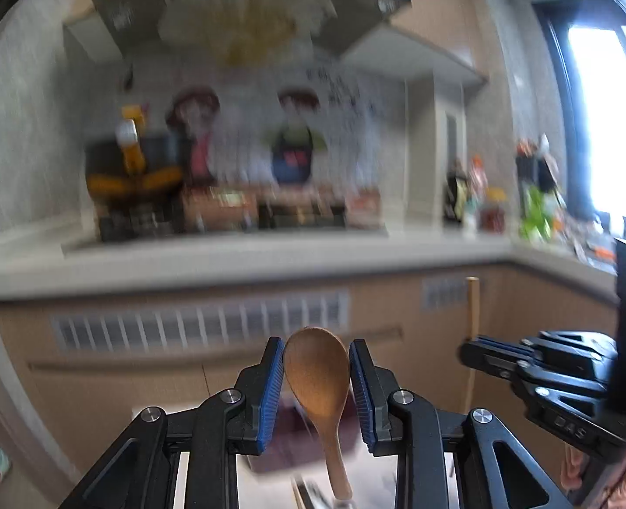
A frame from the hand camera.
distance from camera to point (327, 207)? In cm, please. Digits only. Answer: 72.0
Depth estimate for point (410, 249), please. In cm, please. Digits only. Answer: 51.1
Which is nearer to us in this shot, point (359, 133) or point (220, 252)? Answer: point (220, 252)
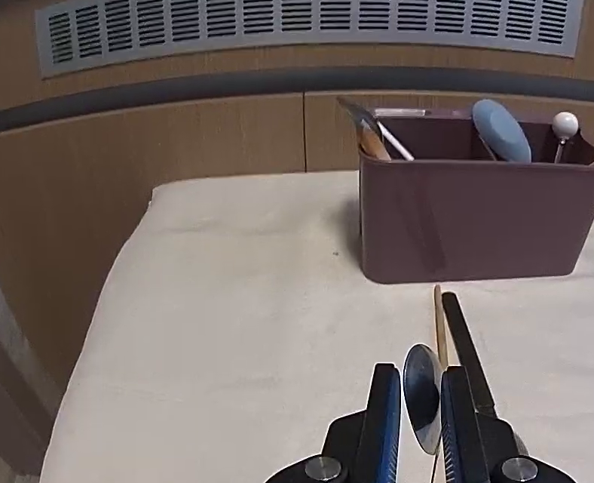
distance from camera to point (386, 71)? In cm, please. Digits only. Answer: 44.7
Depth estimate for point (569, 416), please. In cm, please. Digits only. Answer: 22.6
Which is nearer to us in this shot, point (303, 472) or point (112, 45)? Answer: point (303, 472)
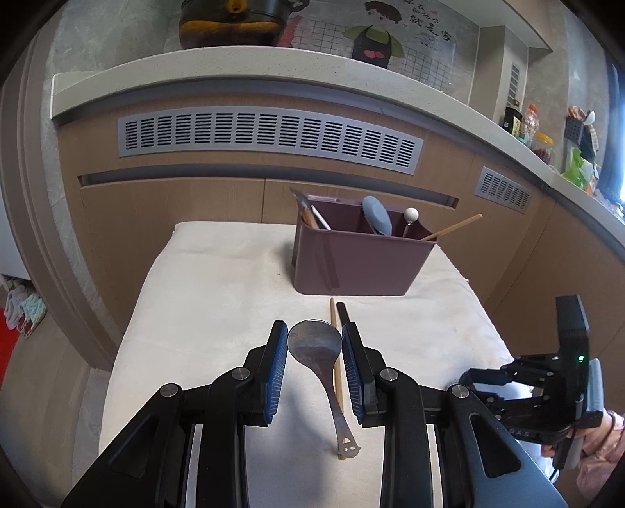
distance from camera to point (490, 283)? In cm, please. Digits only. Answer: 71.3
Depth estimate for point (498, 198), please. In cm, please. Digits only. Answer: 49.6
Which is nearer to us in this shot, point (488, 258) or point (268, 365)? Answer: point (268, 365)
